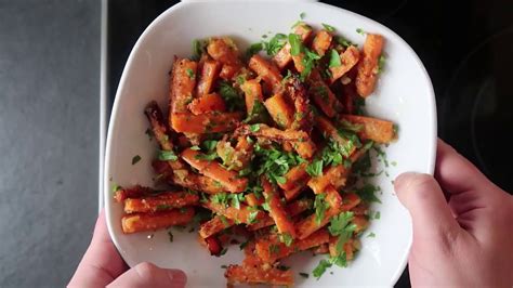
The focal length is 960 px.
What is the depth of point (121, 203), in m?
0.547
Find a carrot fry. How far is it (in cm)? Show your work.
Pixel: (281, 250)
Opposite edges: (255, 251), (328, 237)
Apparent size = sqrt((328 - 255)^2 + (251 - 237)^2) = 74 px
Real size ≈ 4.3 cm
Depth = focal length * real size / apparent size = 960 * 4.3 / 74 = 55.8 cm
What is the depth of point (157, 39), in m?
0.551
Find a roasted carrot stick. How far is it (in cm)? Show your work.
Pixel: (160, 201)
Opposite edges: (125, 207), (198, 197)
Apparent size = sqrt((198 - 125)^2 + (207 - 197)^2) = 74 px
Real size ≈ 4.3 cm
Depth = focal length * real size / apparent size = 960 * 4.3 / 74 = 55.8 cm
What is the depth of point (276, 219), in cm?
54.9
